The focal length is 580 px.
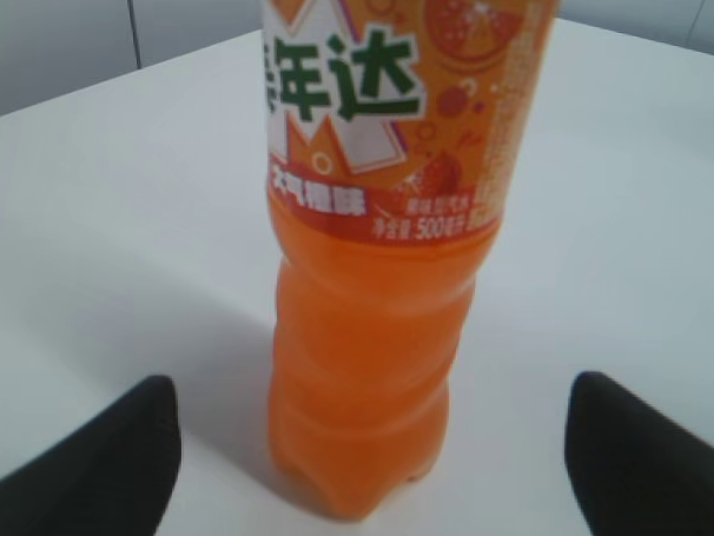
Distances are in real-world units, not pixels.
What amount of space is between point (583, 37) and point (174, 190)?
0.485 meters

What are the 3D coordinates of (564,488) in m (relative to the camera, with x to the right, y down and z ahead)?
(0.070, 0.074, 0.199)

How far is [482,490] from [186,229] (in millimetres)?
184

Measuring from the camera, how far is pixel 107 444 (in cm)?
9.1

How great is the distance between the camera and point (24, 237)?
0.274 meters

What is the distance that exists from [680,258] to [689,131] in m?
0.186

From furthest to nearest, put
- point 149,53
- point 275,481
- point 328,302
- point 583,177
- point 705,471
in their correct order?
point 149,53 → point 583,177 → point 275,481 → point 328,302 → point 705,471

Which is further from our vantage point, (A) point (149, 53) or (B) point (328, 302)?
(A) point (149, 53)

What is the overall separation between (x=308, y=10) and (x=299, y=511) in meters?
0.146

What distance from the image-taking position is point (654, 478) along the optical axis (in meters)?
0.089

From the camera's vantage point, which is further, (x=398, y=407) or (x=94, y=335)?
(x=94, y=335)

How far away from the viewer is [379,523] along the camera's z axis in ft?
0.600

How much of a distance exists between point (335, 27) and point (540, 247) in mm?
224

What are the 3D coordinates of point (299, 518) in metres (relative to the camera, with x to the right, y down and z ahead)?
(-0.018, 0.077, 0.183)

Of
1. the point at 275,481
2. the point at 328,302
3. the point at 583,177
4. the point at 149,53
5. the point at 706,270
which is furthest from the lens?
the point at 149,53

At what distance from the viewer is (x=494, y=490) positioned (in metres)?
0.192

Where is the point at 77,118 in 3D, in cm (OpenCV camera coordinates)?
(-17.7, -9.5, 36.7)

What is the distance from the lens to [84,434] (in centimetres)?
9.4

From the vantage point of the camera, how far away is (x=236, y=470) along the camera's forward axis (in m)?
0.192

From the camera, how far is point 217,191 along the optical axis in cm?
31.9

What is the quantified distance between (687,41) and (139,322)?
70.3 cm

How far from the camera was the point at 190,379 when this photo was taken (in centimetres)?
21.7
